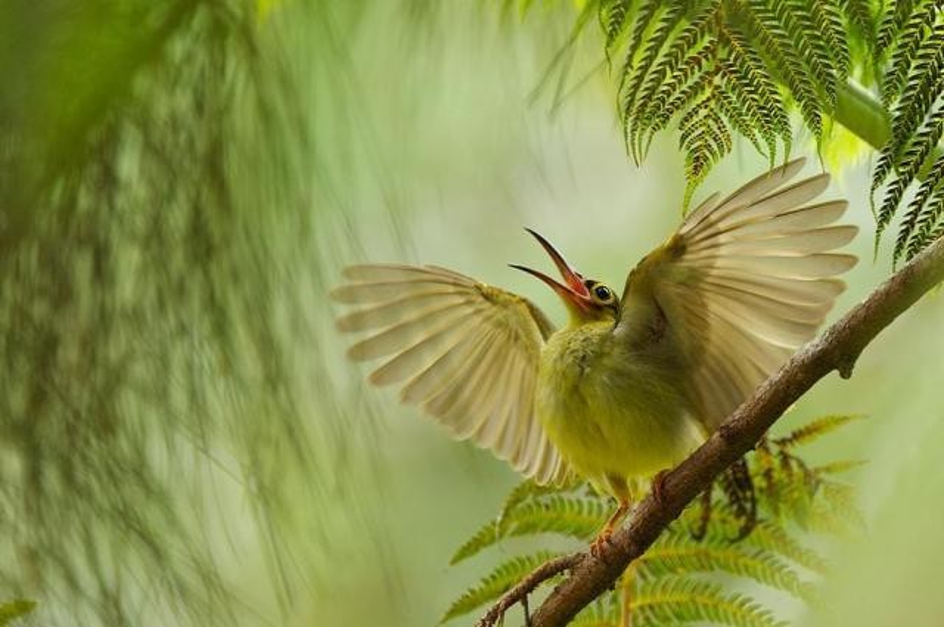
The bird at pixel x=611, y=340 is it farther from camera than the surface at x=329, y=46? yep
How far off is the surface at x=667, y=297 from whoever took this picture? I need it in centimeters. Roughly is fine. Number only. 65
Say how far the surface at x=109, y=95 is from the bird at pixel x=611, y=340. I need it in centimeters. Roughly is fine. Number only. 21
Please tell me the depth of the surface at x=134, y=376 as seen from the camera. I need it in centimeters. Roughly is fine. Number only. 52
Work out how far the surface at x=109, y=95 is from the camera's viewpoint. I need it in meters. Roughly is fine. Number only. 0.49
